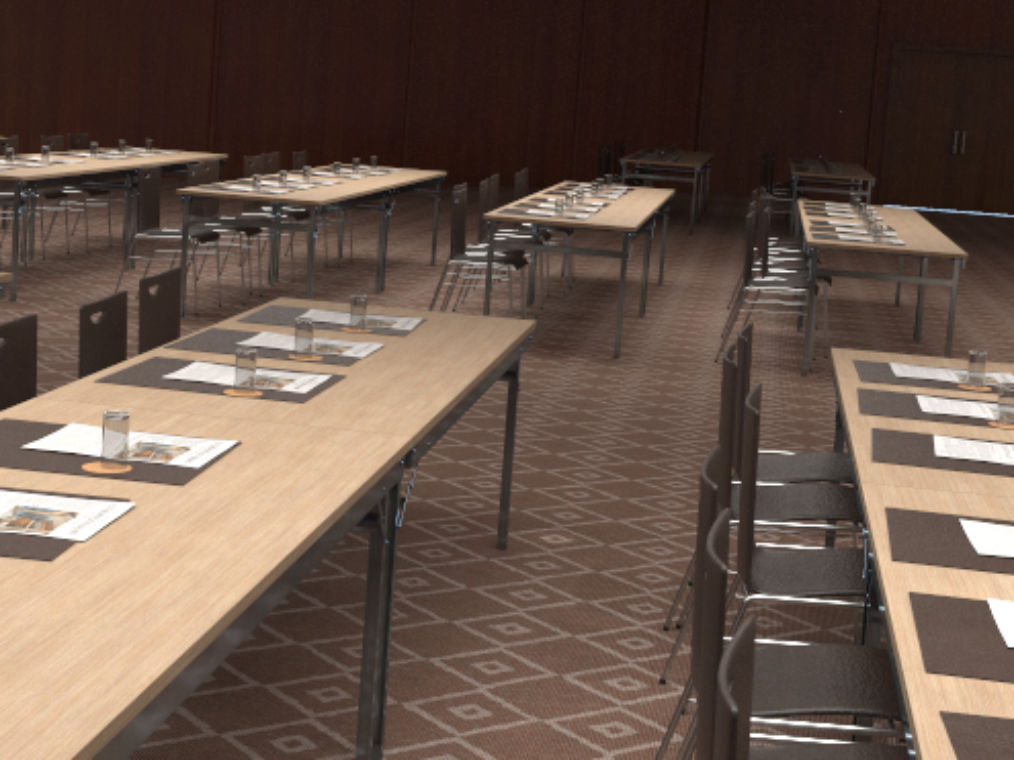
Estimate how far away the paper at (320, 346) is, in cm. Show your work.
Opposite edges: (247, 338), (375, 351)
Physical size ≈ 39.8 cm
Size in pixels = √((375 - 247)² + (351 - 338)²) = 129 px
Focal length ≈ 1820 px
Distance = focal length × physical size / size in pixels = 1820 × 39.8 / 129 = 561.5 cm
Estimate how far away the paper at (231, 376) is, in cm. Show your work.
Opposite edges: (175, 371), (320, 386)
Physical size ≈ 39.7 cm
Size in pixels = √((320 - 175)² + (386 - 371)²) = 146 px
Distance = focal length × physical size / size in pixels = 1820 × 39.7 / 146 = 494.9 cm
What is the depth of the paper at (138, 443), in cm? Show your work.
Opposite edges: (27, 445), (236, 443)
Physical size ≈ 46.1 cm
Size in pixels = √((236 - 27)² + (445 - 443)²) = 209 px
Distance = focal length × physical size / size in pixels = 1820 × 46.1 / 209 = 401.4 cm
